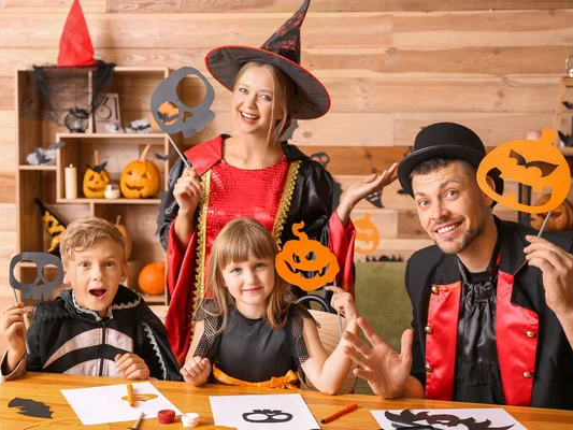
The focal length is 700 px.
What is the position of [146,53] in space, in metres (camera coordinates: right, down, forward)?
(-0.84, -0.98, 4.23)

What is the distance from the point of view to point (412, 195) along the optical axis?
6.35 feet

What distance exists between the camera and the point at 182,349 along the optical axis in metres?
2.42

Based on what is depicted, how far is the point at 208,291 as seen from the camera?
2.31 metres

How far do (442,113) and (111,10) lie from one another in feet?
6.80

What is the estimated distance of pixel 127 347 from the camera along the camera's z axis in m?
2.05

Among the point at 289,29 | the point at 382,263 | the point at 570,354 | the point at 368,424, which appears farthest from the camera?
the point at 382,263

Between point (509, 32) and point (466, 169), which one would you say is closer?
point (466, 169)

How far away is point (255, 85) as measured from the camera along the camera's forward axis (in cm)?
228

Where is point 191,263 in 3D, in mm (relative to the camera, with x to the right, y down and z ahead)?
(-324, 167, 2400)

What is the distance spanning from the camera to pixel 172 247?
7.84ft

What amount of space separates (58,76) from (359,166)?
71.2 inches

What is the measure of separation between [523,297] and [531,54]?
264 centimetres

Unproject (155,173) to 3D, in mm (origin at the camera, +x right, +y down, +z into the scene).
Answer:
(-769, -243, 4109)

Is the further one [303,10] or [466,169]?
[303,10]

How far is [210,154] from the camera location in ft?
8.09

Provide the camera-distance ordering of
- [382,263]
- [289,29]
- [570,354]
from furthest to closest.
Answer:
[382,263]
[289,29]
[570,354]

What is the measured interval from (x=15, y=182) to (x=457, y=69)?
2752mm

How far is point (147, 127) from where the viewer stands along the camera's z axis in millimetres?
4081

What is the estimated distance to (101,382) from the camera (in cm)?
174

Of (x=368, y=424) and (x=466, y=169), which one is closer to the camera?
(x=368, y=424)

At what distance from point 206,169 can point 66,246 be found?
1.92 ft

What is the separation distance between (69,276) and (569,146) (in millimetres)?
2795
